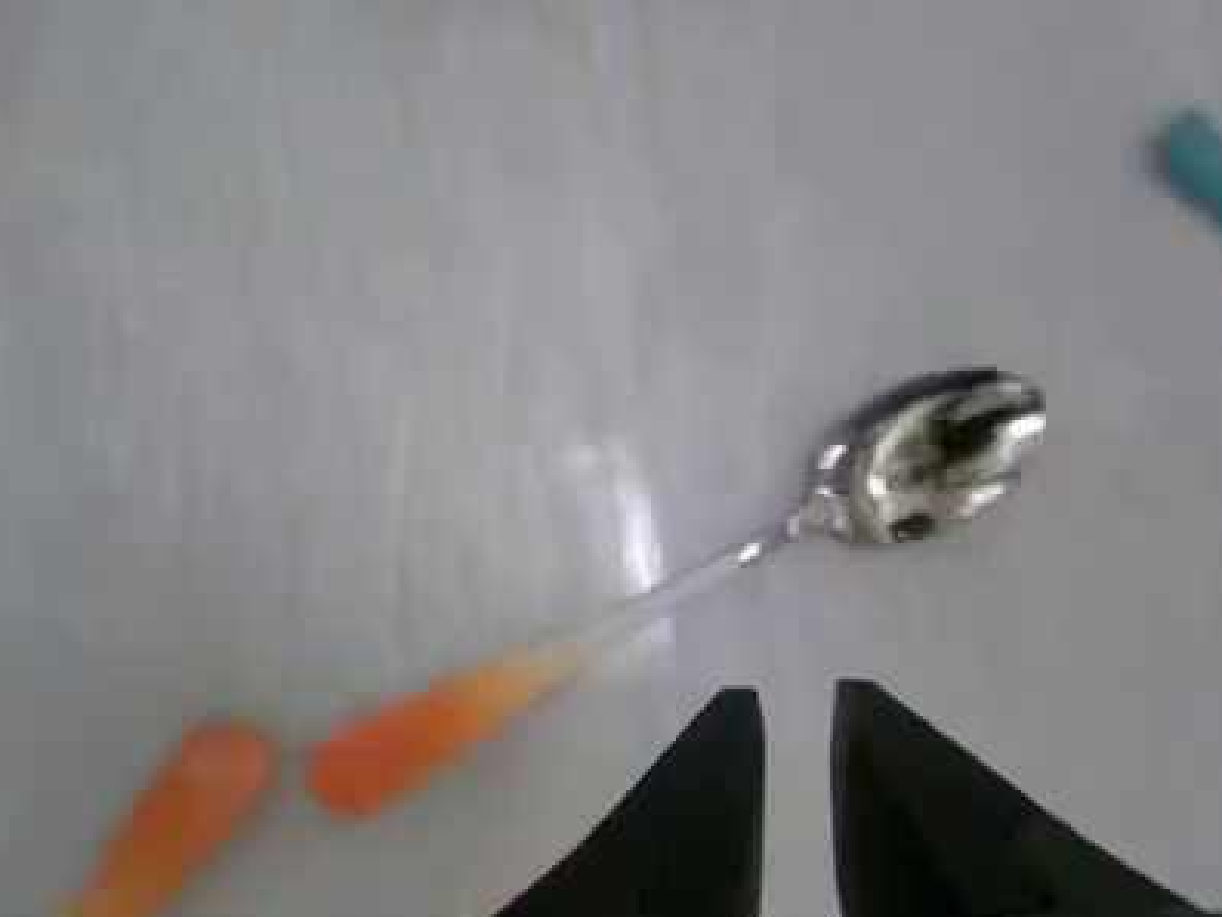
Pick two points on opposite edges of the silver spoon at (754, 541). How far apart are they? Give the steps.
True span ≈ 17.3 cm
Edges: (306, 766), (1040, 399)
Span in pixels = √((1040 − 306)² + (766 − 399)²) = 821 px
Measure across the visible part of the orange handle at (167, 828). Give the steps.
True span ≈ 1.7 cm
Edges: (134, 803), (208, 858)
Span in pixels = √((208 − 134)² + (858 − 803)²) = 92 px
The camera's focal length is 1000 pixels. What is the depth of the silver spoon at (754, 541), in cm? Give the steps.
Depth = focal length × true span ÷ span in pixels = 1000 × 17.3 ÷ 821 = 21.1 cm
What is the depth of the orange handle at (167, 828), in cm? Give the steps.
Depth = focal length × true span ÷ span in pixels = 1000 × 1.7 ÷ 92 = 18.5 cm
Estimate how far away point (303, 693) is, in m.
0.191
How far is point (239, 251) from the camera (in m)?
0.193
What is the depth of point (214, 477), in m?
0.189
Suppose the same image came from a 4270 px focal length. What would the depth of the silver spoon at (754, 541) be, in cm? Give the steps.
Depth = focal length × true span ÷ span in pixels = 4270 × 17.3 ÷ 821 = 90.0 cm
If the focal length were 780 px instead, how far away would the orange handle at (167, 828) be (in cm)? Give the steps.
Depth = focal length × true span ÷ span in pixels = 780 × 1.7 ÷ 92 = 14.4 cm
